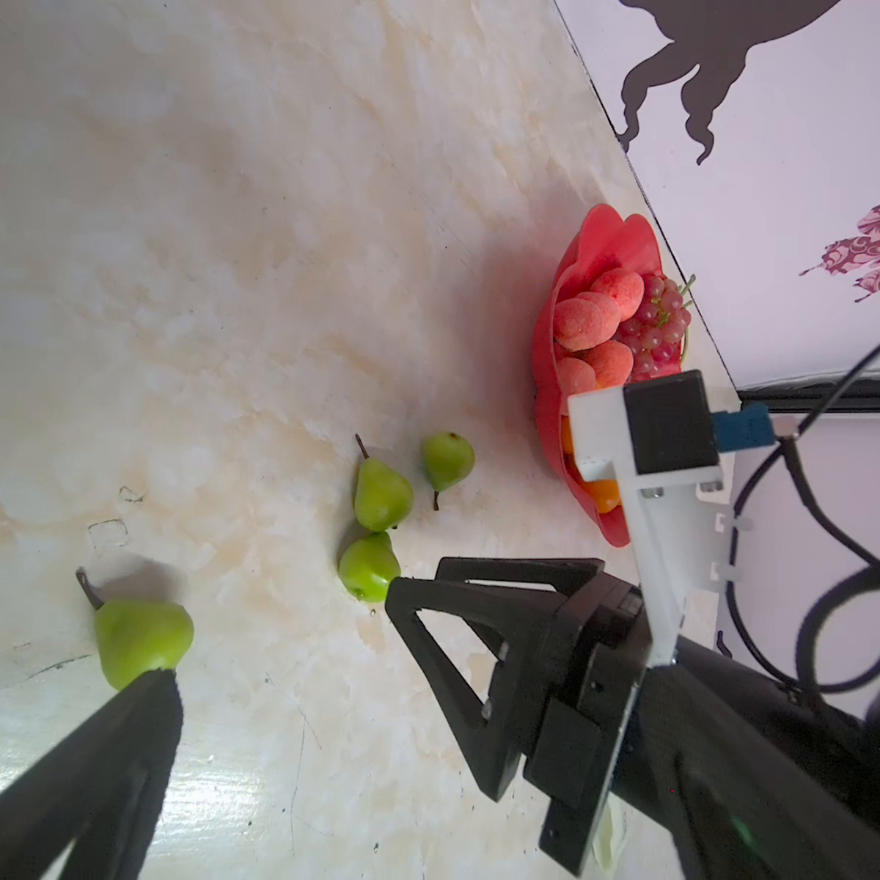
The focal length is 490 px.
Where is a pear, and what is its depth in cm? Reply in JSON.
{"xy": [382, 502], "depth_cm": 25.0}
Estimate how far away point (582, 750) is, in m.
0.14
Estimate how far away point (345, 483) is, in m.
0.27
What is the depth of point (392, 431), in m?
0.29
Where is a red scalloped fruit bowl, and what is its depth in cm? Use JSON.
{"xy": [612, 243], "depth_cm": 41.2}
